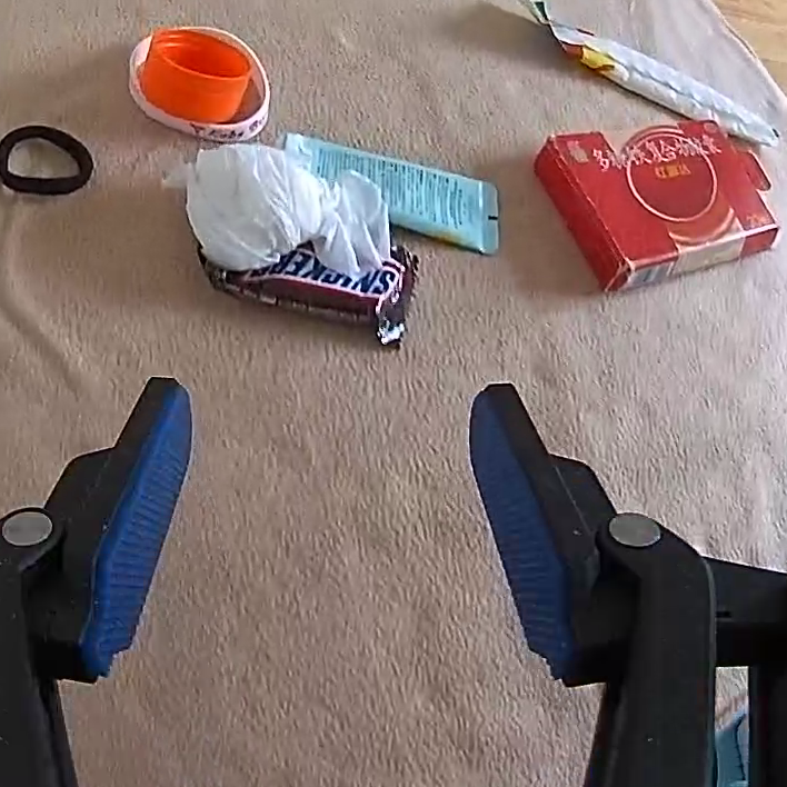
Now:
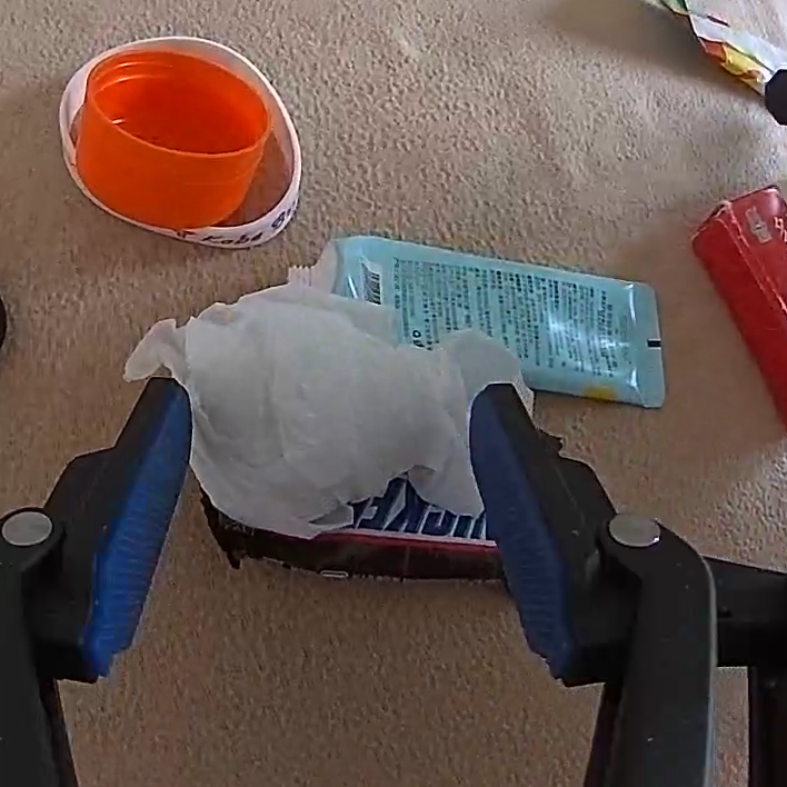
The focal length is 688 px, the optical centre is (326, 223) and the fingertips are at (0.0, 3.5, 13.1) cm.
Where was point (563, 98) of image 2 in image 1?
[448, 76]
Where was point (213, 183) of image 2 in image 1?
[219, 95]
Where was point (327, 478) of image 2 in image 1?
[267, 226]
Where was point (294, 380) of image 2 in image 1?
[253, 179]
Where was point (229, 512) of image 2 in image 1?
[211, 254]
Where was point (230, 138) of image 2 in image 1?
[230, 71]
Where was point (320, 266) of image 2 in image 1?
[275, 145]
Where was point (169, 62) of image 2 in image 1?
[195, 37]
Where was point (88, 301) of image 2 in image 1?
[141, 161]
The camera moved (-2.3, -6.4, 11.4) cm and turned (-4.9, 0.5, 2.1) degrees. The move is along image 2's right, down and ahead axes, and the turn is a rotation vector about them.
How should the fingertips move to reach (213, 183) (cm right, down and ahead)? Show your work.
Same point in image 1: (219, 95)
Lens distortion: small
With the camera's turn undone = (219, 95) rotated by (4.9, -0.5, -2.1) degrees = (205, 37)
Disparity in y = 37 - 183 = -146 px
Pixels from centre = 37 - 223 = -186 px
Depth = (focal length × move down - pixels from centre × move ahead) / disparity = (688 × (-6.4) - (-186) × 11.4) / (-146) = (-4403.2 - (-2120.4)) / (-146) = -2282.8 / (-146) = 15.6 cm
Right of the camera = (x - centre x) × depth / focal length = (213 - 326) × 15.6 / 688 = -2.6 cm
Down from the camera = (y - centre y) × depth / focal length = (183 - 223) × 15.6 / 688 = -0.9 cm
Offset = (right, down, depth) - fingertips = (-2.6, -0.9, 15.6) - (0.0, 3.5, 13.1) = (-2.6, -4.4, 2.5) cm
Is that point where the fingertips would close? no
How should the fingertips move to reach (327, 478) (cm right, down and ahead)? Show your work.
Same point in image 1: (267, 226)
Lens distortion: small
With the camera's turn undone = (267, 226) rotated by (4.9, -0.5, -2.1) degrees = (260, 169)
Disparity in y = 169 - 478 = -309 px
Pixels from centre = 169 - 223 = -54 px
Depth = (focal length × move down - pixels from centre × move ahead) / disparity = (688 × (-6.4) - (-54) × 11.4) / (-309) = (-4403.2 - (-615.6)) / (-309) = -3787.6 / (-309) = 12.3 cm
Right of the camera ≈ 0.0 cm
Down from the camera ≈ 4.8 cm
Offset = (right, down, depth) - fingertips = (0.0, 4.8, 12.3) - (0.0, 3.5, 13.1) = (0.0, 1.3, -0.8) cm
Is that point where the fingertips would close? maybe
